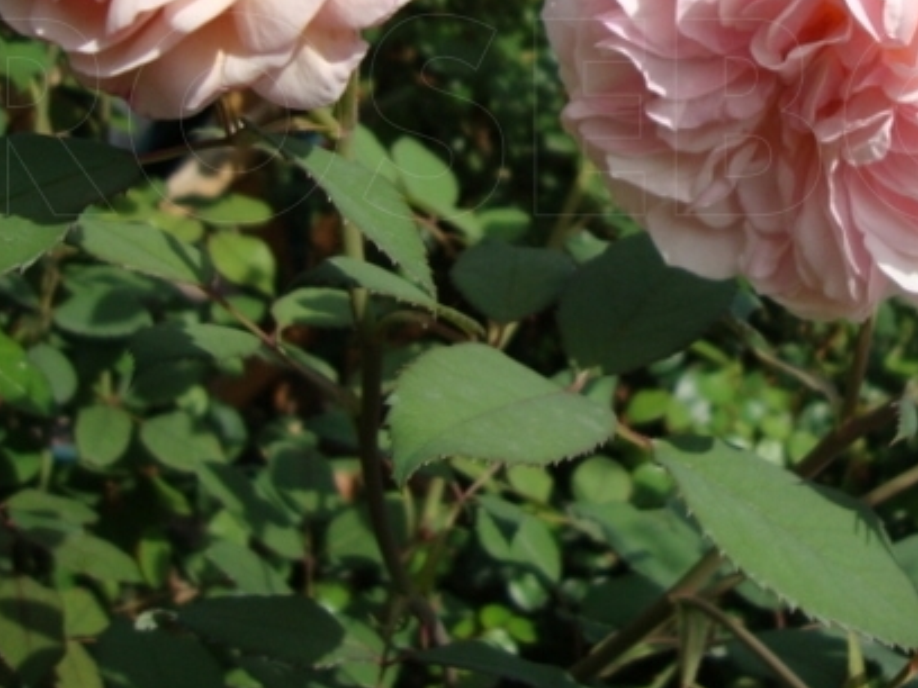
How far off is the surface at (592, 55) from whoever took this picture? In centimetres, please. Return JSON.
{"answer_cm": 33.1}
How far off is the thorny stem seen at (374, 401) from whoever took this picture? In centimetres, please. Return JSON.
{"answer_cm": 35.9}
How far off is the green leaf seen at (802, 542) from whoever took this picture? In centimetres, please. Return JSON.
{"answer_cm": 31.2}
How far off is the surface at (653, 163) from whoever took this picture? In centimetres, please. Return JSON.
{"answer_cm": 33.1}
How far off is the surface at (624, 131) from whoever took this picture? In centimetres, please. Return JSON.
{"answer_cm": 33.3}
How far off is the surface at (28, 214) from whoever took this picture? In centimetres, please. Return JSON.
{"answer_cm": 30.6}
